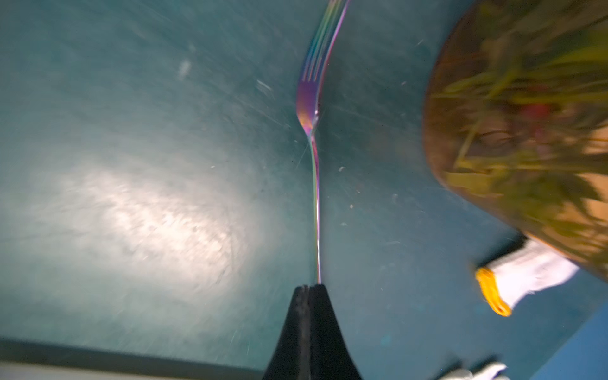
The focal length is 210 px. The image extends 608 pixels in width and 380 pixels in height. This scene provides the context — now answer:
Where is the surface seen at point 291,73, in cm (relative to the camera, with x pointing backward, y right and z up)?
(-11.7, -0.6, 5.7)

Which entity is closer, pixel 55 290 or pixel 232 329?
pixel 55 290

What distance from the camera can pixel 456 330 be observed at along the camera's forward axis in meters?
0.236

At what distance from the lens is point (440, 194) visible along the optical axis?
0.555ft

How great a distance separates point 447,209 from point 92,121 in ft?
0.782

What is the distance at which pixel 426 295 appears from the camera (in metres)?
0.205

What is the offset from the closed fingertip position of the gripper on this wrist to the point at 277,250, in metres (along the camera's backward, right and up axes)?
(-0.055, -0.023, 0.008)

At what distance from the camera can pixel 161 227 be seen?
0.413 ft

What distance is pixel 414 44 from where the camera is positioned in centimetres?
12.7

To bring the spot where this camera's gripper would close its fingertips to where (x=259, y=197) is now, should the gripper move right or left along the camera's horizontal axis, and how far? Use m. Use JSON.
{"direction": "left", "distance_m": 0.032}

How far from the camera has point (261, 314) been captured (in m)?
0.164

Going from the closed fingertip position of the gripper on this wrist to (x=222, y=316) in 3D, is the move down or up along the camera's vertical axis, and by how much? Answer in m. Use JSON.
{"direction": "down", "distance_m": 0.040}

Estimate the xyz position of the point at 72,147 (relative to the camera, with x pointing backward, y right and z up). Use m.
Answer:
(-0.104, -0.112, 0.017)

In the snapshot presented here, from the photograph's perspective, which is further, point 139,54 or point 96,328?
point 96,328

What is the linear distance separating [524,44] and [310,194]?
0.122 meters

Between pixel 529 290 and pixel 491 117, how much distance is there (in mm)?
236

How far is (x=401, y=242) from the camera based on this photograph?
175mm

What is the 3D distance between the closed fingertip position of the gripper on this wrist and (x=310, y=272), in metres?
0.069

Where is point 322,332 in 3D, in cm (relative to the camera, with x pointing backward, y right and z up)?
(-6.8, 0.6, -4.4)

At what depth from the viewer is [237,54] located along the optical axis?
108 millimetres

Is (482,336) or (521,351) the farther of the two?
(521,351)

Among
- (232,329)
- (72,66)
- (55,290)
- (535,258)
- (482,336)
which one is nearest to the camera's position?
(72,66)

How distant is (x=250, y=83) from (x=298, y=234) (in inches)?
3.69

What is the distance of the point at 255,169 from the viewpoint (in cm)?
12.8

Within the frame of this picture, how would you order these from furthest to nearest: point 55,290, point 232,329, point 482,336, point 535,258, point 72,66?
1. point 482,336
2. point 535,258
3. point 232,329
4. point 55,290
5. point 72,66

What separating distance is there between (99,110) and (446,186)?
21.8 centimetres

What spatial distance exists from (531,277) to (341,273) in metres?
0.203
